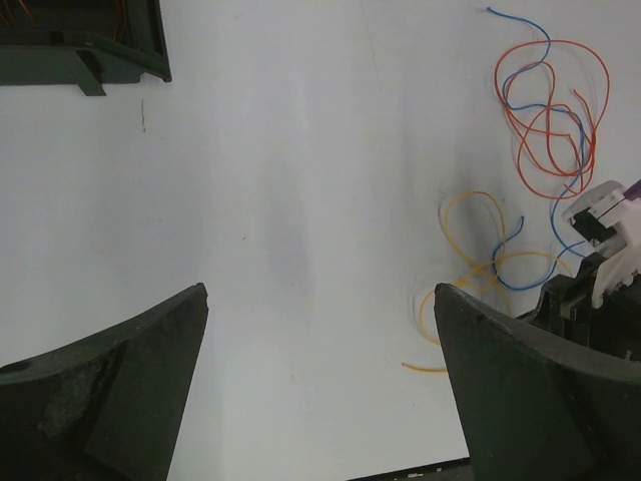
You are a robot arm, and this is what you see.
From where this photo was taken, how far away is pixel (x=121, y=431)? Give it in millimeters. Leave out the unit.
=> 86
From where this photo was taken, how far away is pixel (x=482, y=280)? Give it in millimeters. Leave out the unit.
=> 384
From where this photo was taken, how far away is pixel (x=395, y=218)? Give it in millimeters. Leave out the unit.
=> 361
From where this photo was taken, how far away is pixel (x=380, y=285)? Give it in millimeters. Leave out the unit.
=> 356
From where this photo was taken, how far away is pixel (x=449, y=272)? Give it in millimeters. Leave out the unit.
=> 375
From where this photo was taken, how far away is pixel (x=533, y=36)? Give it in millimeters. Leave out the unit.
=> 406
